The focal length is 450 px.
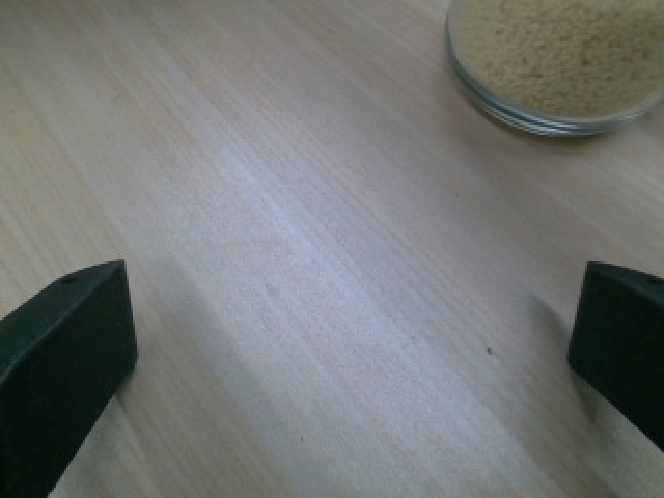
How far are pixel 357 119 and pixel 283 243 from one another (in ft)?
0.194

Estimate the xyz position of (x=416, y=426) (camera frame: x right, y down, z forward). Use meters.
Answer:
(0.023, 0.048, 0.123)

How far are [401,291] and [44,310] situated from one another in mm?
97

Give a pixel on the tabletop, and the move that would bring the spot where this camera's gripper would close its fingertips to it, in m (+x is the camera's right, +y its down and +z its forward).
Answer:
(266, 208), offset (-0.026, -0.020, 0.039)

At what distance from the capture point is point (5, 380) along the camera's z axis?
0.060 metres

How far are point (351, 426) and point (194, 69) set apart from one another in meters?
0.148

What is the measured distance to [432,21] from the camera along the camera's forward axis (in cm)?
19.7

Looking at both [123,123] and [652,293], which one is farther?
[123,123]

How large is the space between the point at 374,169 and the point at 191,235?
2.64 inches

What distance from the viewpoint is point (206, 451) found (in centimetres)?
11.8

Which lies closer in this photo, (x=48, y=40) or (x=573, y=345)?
(x=573, y=345)

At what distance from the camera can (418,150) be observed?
16.6 centimetres

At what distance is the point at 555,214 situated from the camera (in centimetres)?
15.6

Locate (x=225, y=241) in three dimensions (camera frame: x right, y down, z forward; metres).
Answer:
(-0.035, -0.002, 0.145)

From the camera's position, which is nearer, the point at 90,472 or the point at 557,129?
the point at 90,472

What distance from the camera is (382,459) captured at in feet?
0.390

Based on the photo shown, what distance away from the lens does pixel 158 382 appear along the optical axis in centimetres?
12.5

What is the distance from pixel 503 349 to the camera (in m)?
0.134
